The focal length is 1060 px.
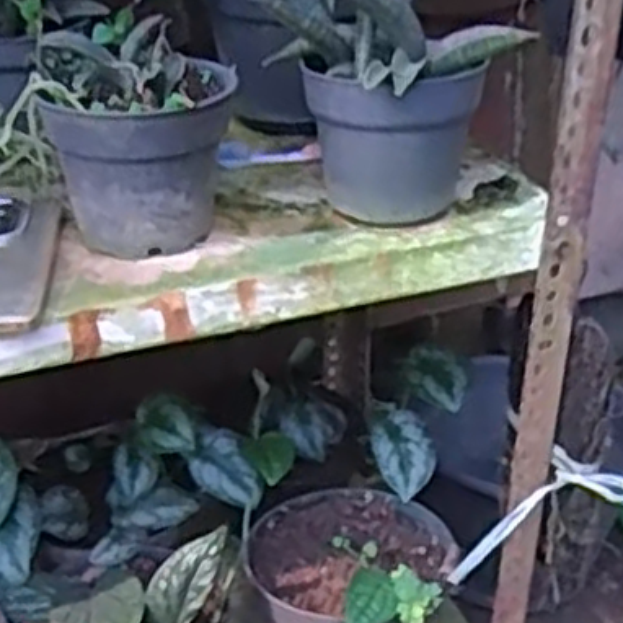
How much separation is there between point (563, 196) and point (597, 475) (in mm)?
215

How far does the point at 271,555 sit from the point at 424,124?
1.423 ft

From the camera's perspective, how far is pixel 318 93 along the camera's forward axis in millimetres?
691

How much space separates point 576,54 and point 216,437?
44.1 cm

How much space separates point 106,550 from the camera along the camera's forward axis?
0.91 meters

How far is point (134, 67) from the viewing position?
26.31 inches

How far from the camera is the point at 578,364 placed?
76.5 cm

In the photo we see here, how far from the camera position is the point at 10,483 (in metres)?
0.86

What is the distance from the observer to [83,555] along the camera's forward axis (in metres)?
0.91

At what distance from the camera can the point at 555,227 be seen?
0.72 m

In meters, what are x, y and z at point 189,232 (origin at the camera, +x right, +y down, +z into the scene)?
(-0.078, -0.049, 0.679)

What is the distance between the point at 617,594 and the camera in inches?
49.68

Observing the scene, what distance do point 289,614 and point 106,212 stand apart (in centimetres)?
37.2

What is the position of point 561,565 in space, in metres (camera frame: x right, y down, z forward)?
(0.197, 0.201, 0.831)

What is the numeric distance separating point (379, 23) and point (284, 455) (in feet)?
1.25

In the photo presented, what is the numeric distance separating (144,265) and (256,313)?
0.08m

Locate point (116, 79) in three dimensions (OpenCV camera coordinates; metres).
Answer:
(-0.123, -0.143, 0.673)

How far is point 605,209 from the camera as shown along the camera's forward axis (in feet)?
4.56
